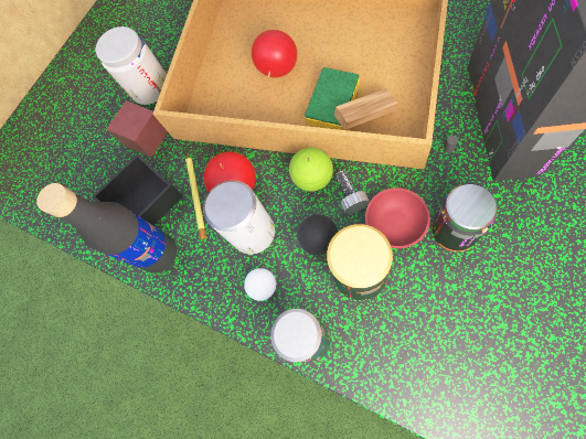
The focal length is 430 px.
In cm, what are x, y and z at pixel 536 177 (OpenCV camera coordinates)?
(34.2, -6.0, 58.7)

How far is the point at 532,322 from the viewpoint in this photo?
0.53 m

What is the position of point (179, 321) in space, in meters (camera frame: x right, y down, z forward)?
(-0.378, 0.339, 1.454)

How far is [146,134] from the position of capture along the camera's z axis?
66.1cm

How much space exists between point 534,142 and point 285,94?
376 millimetres

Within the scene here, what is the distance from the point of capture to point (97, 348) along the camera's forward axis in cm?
147.0

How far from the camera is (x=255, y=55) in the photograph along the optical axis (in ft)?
2.15

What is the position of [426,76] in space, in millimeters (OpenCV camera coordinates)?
(211, -226, 661)

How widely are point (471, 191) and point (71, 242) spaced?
58.2cm

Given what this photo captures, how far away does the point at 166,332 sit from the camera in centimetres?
144.9

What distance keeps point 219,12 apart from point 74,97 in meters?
0.30

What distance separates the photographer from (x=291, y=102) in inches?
26.95

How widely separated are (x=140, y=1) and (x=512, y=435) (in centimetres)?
91.8

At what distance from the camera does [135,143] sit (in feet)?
2.17

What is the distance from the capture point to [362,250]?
19.00 inches

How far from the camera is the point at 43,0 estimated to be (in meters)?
0.74
